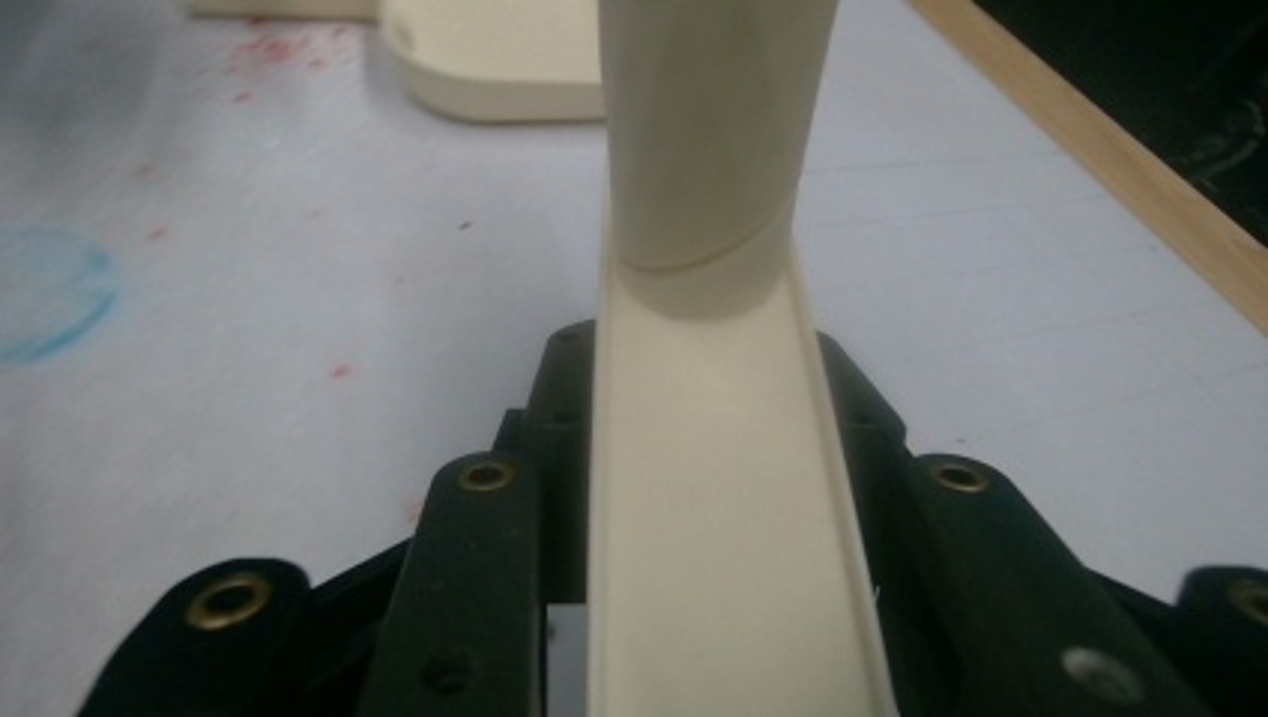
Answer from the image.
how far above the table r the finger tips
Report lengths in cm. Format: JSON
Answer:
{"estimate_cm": 5.3}
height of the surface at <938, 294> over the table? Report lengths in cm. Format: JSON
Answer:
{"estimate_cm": 0.0}
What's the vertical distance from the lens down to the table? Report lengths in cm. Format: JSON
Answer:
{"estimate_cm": 14.4}
